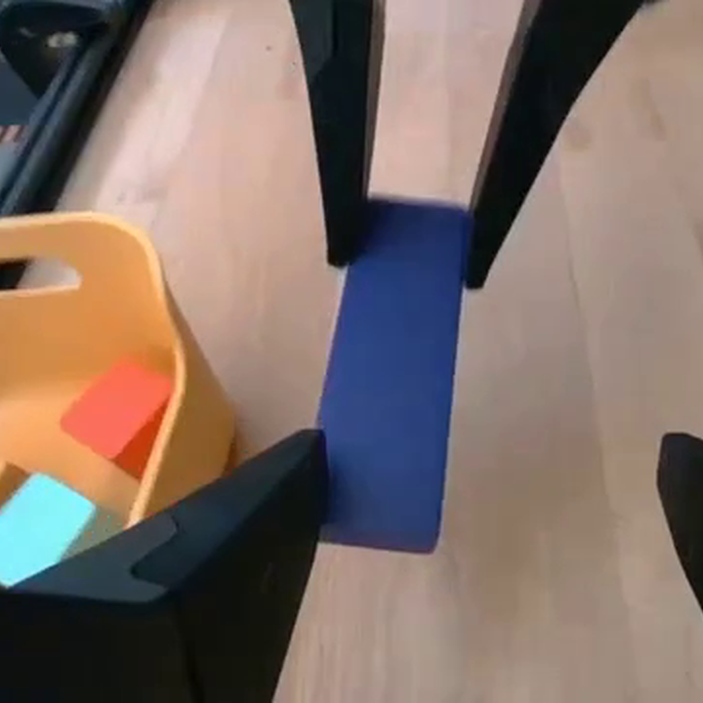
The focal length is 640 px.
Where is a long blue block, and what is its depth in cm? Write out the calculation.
Pixel: (385, 411)
Opposite edges: (328, 368), (452, 381)
Span in pixels = √((452 - 328)² + (381 - 368)²) = 125 px
True span ≈ 2.4 cm
Depth = focal length × true span / span in pixels = 640 × 2.4 / 125 = 12.3 cm
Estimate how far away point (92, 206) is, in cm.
32.0
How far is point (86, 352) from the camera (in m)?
0.226
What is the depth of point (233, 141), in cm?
32.7
